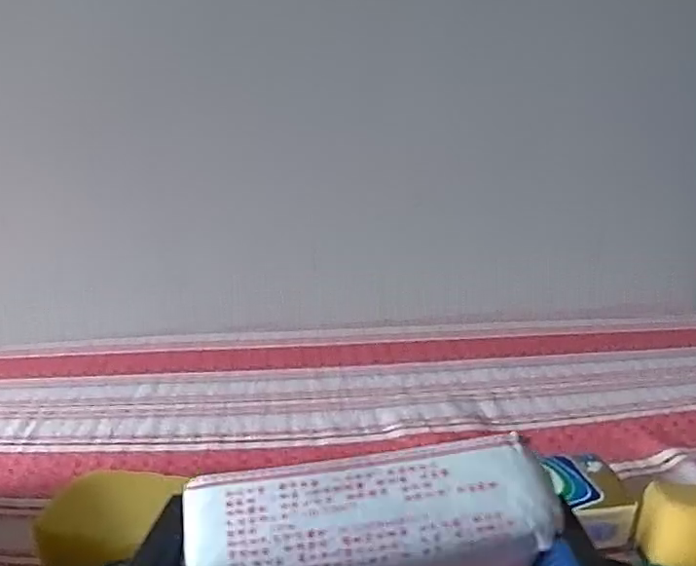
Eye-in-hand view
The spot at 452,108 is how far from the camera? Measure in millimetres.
Close to 509 mm.
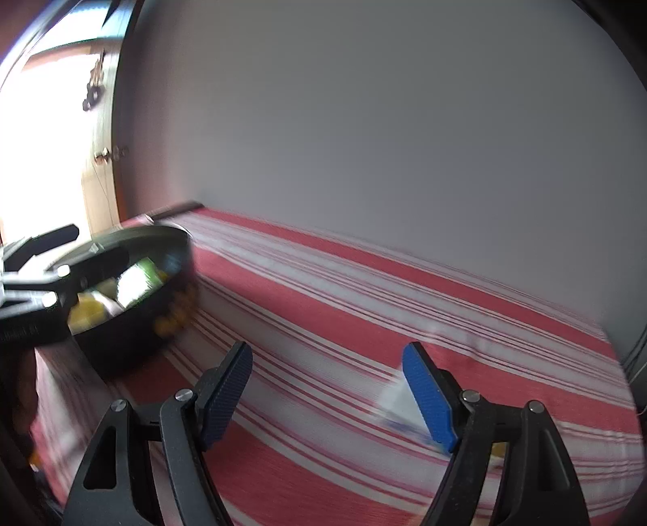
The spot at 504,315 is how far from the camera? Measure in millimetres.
Close to 275 mm.
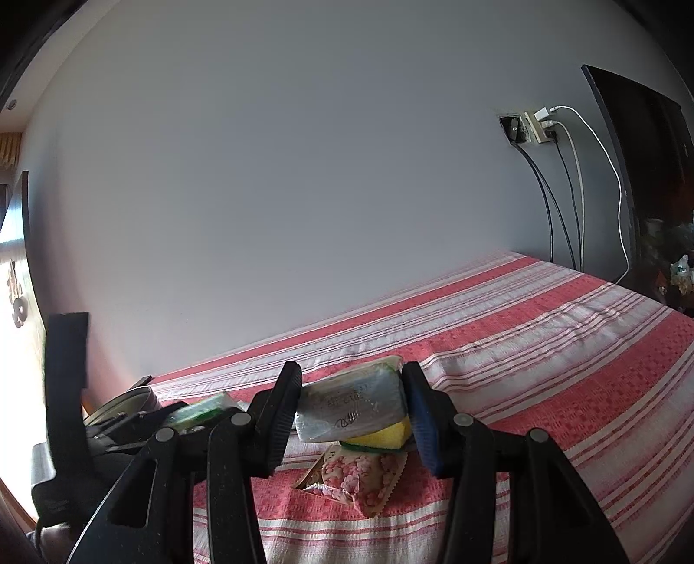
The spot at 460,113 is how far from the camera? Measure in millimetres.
Close to 434 mm.
